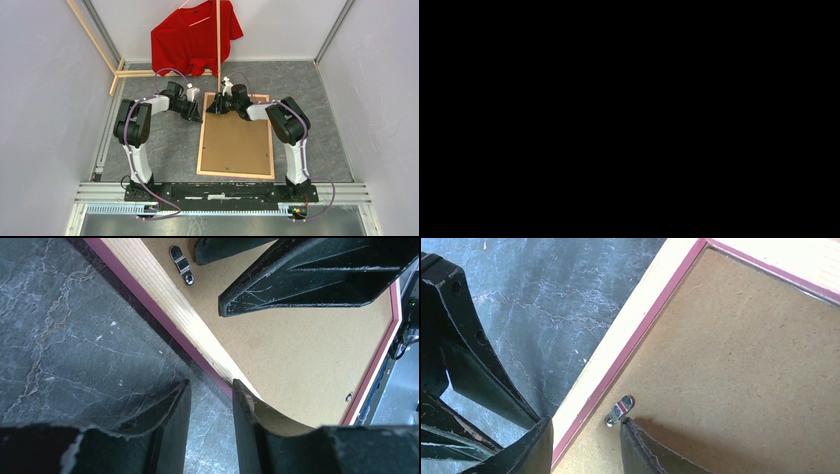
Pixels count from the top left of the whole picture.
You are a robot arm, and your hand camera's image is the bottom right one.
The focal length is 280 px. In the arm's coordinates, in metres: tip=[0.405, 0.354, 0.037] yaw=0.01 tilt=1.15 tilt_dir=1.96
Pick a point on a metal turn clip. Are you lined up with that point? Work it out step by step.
Metal turn clip: at (620, 411)
Going straight down, the gripper lands at: (606, 423)
Offset right in the image ≈ 0.010 m
Offset up in the image ≈ 0.007 m
Image right, in the arm's axes = (cos(yaw), sin(yaw)) = (cos(0.01), sin(0.01)) = (1.000, 0.010)
Image up, in the arm's axes = (-sin(yaw), cos(yaw)) = (-0.010, 1.000)
Move = offset right * image right + offset up * image up = 0.010 * (1.000, 0.010) + 0.007 * (-0.010, 1.000) = (0.010, 0.007) m
New position = tip + move = (0.405, 0.354) + (0.010, 0.007) = (0.415, 0.361) m
Length of the move = sqrt(0.010^2 + 0.007^2) = 0.012 m
Lined up (within 0.02 m)? 0.012 < 0.02, so yes
